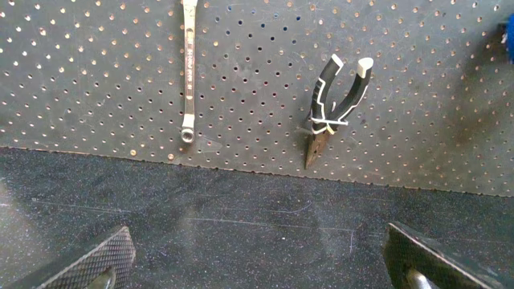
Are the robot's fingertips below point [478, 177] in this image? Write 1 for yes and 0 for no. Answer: 1.
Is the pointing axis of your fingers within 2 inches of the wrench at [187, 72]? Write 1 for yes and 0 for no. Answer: 0
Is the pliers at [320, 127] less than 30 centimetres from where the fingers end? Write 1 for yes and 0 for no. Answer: 1
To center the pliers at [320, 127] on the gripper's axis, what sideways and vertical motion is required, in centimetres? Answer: 6.8 centimetres to the right, 4.7 centimetres down.
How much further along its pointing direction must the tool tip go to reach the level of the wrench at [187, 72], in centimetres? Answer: 24.0 centimetres.
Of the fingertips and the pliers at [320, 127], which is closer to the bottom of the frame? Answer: The fingertips.
